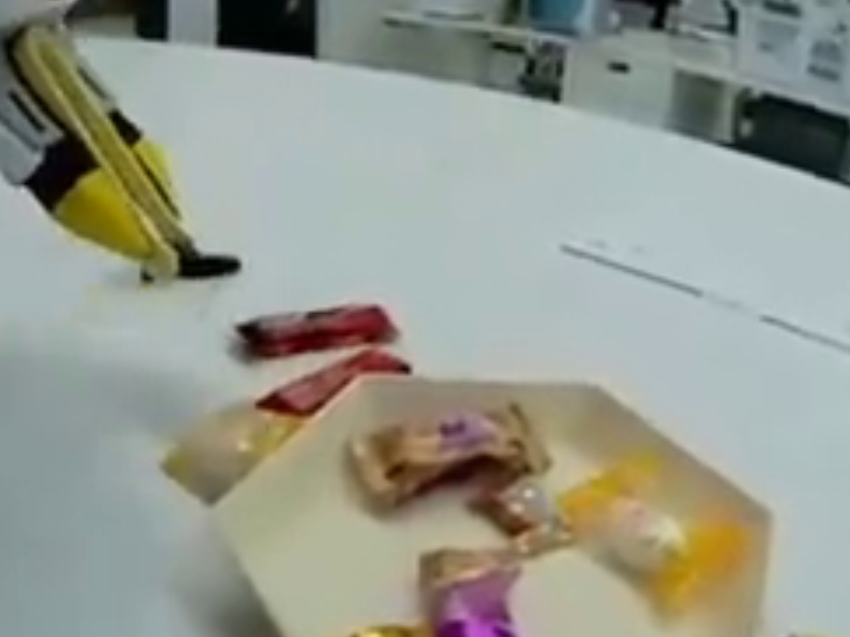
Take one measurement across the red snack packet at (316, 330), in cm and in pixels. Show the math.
Actual span ≈ 9.1 cm
Endpoints: (240, 340), (389, 321)
Span in the image = √((389 − 240)² + (340 − 321)²) = 150 px
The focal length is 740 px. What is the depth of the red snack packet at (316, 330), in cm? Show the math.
Depth = focal length × actual span / span in the image = 740 × 9.1 / 150 = 44.9 cm
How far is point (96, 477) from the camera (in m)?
0.317
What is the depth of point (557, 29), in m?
2.369
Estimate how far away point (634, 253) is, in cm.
60.0
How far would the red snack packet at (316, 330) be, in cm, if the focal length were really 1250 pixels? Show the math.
Depth = focal length × actual span / span in the image = 1250 × 9.1 / 150 = 75.8 cm
